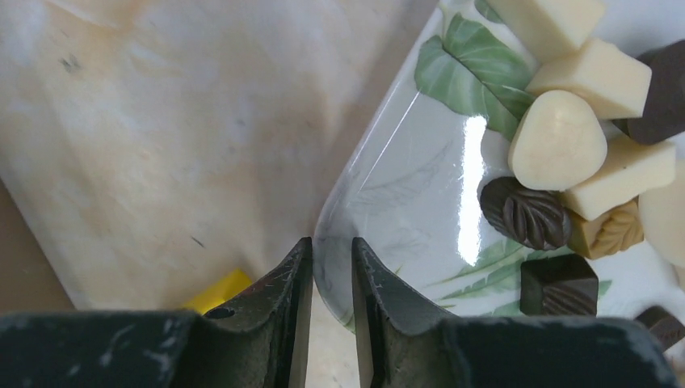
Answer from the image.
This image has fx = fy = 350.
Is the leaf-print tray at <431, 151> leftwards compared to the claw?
No
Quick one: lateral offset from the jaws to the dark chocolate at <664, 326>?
Right 149mm
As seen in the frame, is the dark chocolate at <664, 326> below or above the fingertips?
Below
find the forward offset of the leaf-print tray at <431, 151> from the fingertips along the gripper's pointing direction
24mm
